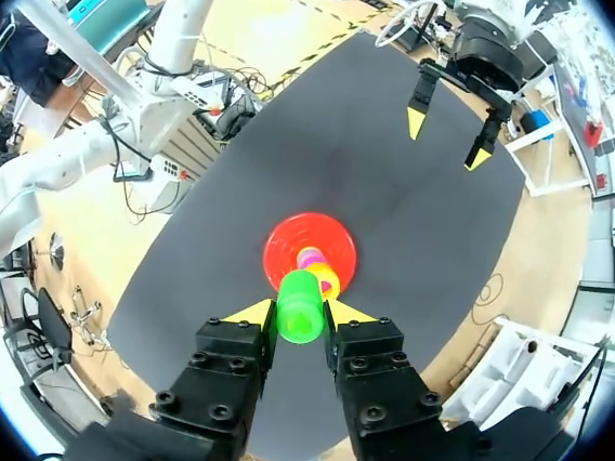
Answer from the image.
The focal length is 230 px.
[request] I'd like to know which is nearer the camera: the surface at [209, 38] or the surface at [296, 101]. Reply in plain English.
[reply] The surface at [296, 101] is closer.
[request] What's the distance from my viewpoint to the surface at [157, 250]? Reply in plain English.
[reply] Around 0.432 m.
[request] Distance from the surface at [365, 304] to the surface at [274, 394]? Reply in plain English.
[reply] Around 0.299 m, point to point.
[request] For the log: distance between the surface at [157, 250] and the surface at [415, 84]? Reply in plain English.
[reply] Just about 0.727 m.
[request] What's the camera's distance to the surface at [415, 84]? Reply in plain English.
[reply] Around 0.437 m.
[request] What's the distance to the surface at [478, 279] from the camera position? Reply in plain English.
[reply] The surface at [478, 279] sits about 0.427 m away.
[request] Tell me the distance between the camera and the surface at [365, 304]. Reply in plain English.
[reply] It's 0.430 m away.
[request] Need depth of the surface at [274, 394] from the camera. Reply in plain English.
[reply] Depth: 0.425 m.
